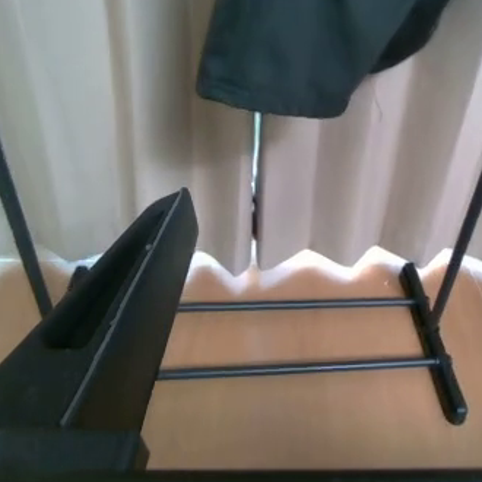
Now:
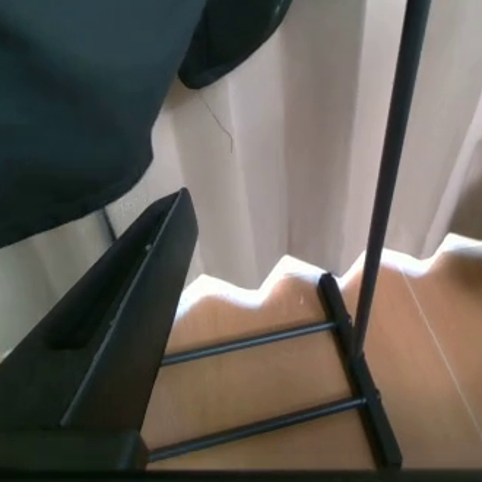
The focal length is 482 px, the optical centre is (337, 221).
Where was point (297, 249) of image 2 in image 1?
[388, 238]
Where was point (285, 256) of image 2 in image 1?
[375, 246]
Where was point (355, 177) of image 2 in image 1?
[451, 177]
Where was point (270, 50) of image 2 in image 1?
[406, 68]
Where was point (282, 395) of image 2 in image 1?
[366, 347]
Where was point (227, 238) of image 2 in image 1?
[339, 214]
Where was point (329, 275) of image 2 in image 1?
[411, 264]
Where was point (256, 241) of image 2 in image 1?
[361, 220]
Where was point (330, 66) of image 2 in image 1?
[450, 82]
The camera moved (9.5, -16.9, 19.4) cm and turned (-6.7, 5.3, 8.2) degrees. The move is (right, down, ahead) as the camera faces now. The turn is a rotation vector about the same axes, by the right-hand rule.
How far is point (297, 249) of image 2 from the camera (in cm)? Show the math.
In image 1: (388, 238)
Lens distortion: small
Corrected for the turn = (388, 238) rotated by (6.7, -5.3, -8.2) degrees = (341, 177)
Shift in y = 177 - 249 = -72 px
Pixels from centre = 177 - 221 = -44 px
Depth = (focal length * move down - pixels from centre * move ahead) / shift = (482 * (-16.9) - (-44) * 19.4) / (-72) = (-8145.8 - (-853.6)) / (-72) = -7292.2 / (-72) = 101.3 cm
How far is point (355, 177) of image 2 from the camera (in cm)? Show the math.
In image 1: (451, 177)
Lens distortion: small
Corrected for the turn = (451, 177) rotated by (6.7, -5.3, -8.2) degrees = (395, 108)
Shift in y = 108 - 177 = -69 px
Pixels from centre = 108 - 221 = -113 px
Depth = (focal length * move down - pixels from centre * move ahead) / shift = (482 * (-16.9) - (-113) * 19.4) / (-69) = (-8145.8 - (-2192.2)) / (-69) = -5953.6 / (-69) = 86.3 cm
